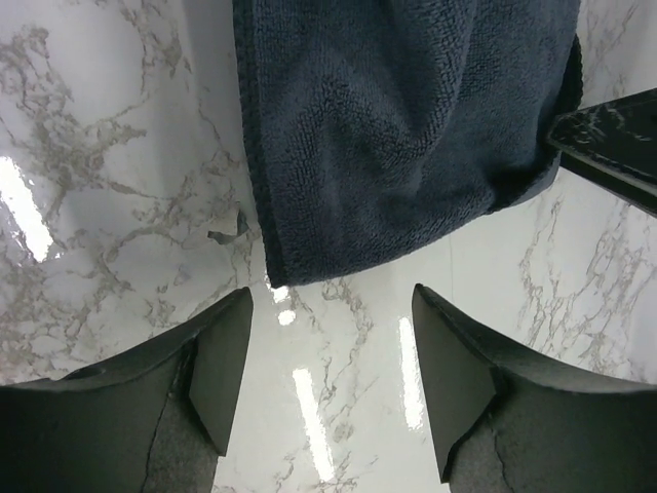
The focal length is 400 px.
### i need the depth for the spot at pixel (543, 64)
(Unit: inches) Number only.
5

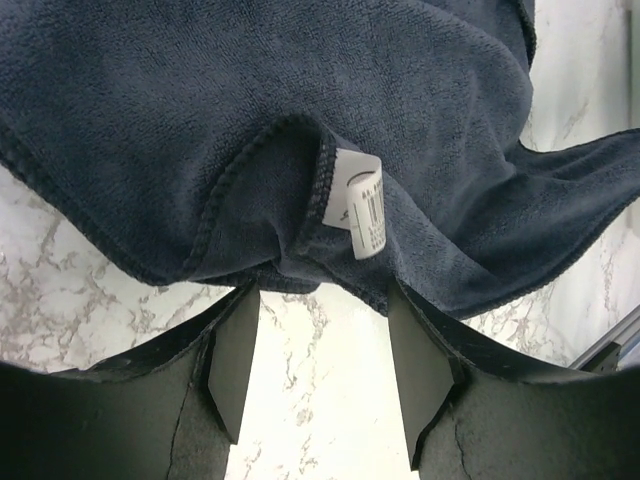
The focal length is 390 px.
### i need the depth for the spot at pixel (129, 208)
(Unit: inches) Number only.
5

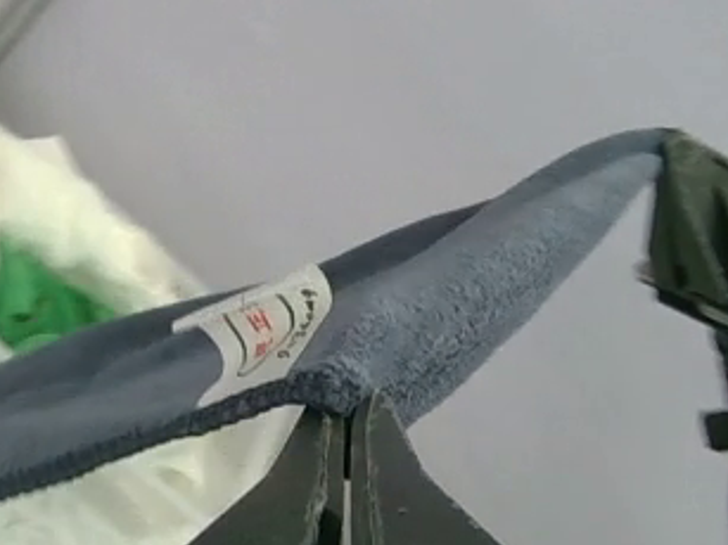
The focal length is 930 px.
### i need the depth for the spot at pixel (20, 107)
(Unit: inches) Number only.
43

